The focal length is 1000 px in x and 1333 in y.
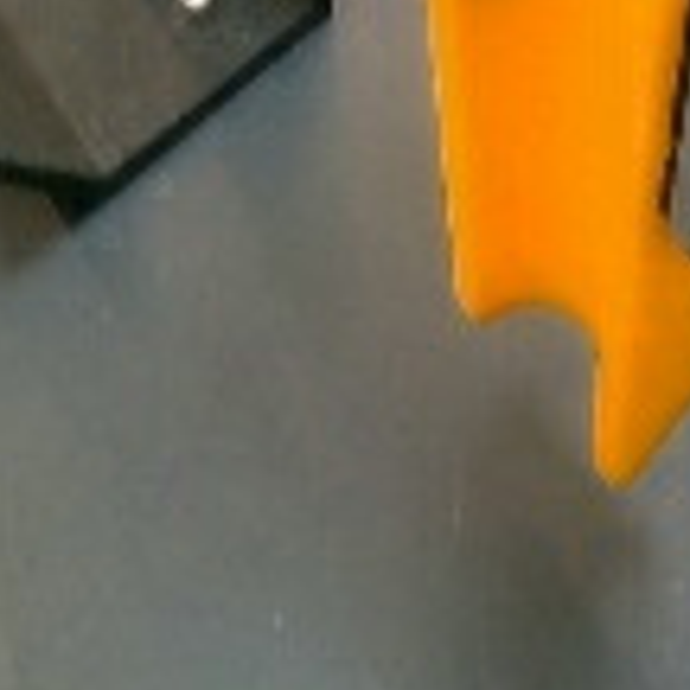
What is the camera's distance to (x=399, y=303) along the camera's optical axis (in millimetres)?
261

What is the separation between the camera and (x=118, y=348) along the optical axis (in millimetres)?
268

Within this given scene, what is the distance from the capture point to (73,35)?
0.303 m

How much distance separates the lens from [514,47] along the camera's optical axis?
0.148 metres

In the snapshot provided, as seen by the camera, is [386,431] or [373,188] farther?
[373,188]

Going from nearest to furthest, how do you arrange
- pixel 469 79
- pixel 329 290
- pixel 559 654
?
pixel 469 79 → pixel 559 654 → pixel 329 290

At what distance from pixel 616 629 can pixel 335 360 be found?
0.280 ft

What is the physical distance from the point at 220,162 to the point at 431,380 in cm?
8.0

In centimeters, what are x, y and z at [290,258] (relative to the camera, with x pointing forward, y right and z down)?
(27.1, -1.4, -1.7)

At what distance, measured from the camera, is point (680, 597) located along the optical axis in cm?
22.1

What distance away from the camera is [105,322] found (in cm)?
27.2

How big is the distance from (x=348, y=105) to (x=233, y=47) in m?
0.036

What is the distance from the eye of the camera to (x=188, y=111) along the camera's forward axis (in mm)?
288

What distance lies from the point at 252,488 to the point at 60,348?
0.198 ft

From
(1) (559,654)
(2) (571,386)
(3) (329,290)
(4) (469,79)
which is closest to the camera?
(4) (469,79)

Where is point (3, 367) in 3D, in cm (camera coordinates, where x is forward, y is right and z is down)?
(27.0, -8.5, 0.4)

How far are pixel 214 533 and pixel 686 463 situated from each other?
0.113 meters

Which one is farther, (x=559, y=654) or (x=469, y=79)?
(x=559, y=654)

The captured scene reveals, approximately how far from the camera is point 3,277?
0.924ft

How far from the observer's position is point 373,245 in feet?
0.883

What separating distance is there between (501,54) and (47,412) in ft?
0.511

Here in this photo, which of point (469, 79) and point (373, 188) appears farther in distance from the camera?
point (373, 188)

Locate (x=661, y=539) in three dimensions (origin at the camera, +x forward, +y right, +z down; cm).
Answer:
(22.7, 7.3, 3.4)
